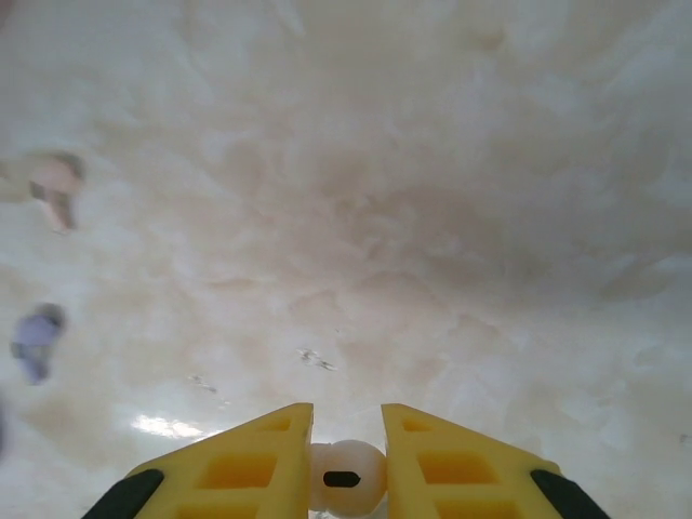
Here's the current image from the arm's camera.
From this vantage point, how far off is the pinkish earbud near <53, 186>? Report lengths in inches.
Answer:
7.5
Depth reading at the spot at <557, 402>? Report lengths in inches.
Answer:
6.8
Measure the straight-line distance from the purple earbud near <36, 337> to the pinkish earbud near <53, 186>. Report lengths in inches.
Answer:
2.8
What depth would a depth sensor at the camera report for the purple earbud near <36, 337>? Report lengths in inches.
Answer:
7.6
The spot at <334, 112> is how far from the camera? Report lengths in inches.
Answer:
7.2
